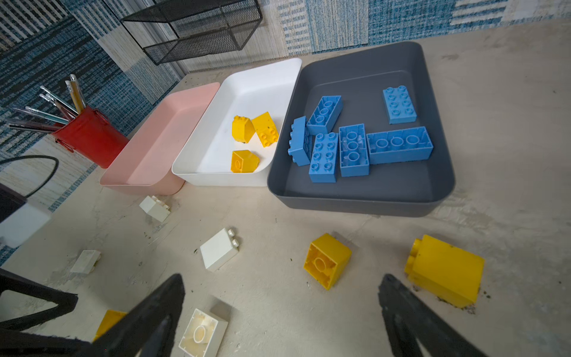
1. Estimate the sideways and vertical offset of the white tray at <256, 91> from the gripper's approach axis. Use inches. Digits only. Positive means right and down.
(-2.1, -1.7)
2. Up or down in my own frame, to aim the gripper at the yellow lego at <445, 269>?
down
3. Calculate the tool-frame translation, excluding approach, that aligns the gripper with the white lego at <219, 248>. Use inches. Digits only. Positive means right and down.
(-3.0, 3.8)
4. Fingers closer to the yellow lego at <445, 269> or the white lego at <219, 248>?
yellow lego
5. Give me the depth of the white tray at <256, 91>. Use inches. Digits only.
18.2
